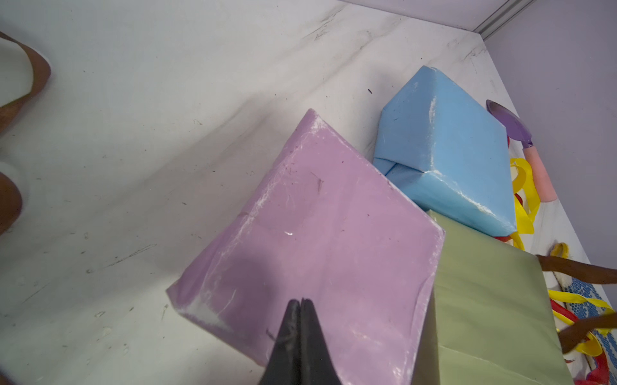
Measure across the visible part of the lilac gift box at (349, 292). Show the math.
Real span ≈ 13.1 cm
Edges: (242, 208), (417, 345)
Span in pixels = √((417 − 242)² + (345 − 208)²) = 222 px
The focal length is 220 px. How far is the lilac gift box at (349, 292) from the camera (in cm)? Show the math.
Distance from the camera = focal length × real span / span in pixels = 220 × 13.1 / 222 = 13.0 cm
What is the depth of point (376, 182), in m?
0.155
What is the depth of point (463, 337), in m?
0.167
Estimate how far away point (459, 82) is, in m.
0.419
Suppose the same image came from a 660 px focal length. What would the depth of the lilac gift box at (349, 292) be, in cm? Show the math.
Distance from the camera = focal length × real span / span in pixels = 660 × 13.1 / 222 = 38.9 cm
